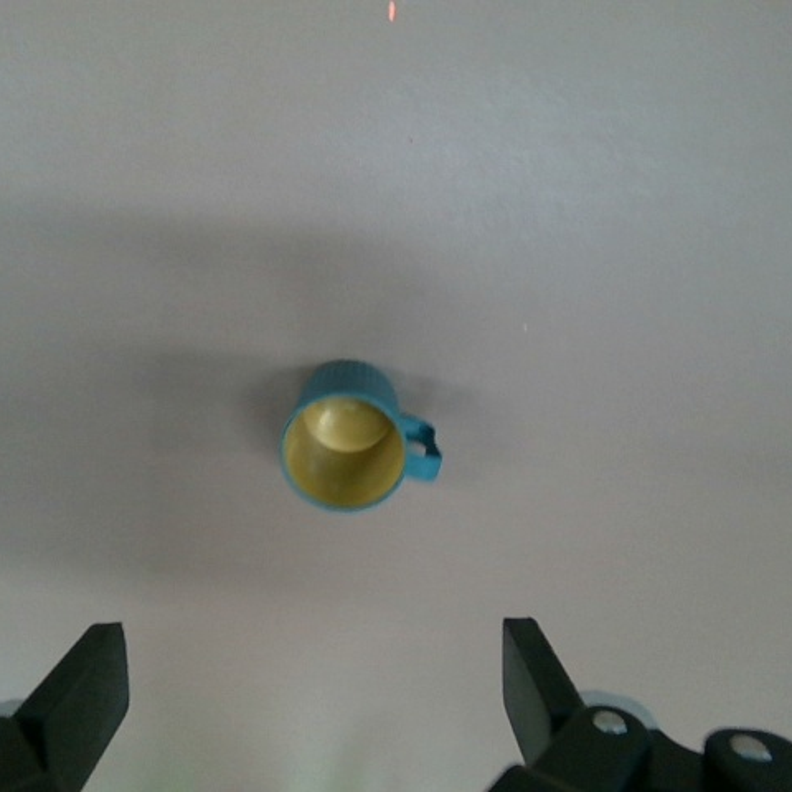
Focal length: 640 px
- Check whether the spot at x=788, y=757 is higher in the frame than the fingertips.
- No
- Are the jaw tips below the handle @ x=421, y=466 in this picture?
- Yes
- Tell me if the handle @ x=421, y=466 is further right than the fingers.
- Yes
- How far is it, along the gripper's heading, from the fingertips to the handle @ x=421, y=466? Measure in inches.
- 9.9 in
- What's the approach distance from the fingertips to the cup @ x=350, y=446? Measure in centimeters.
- 33.1 cm
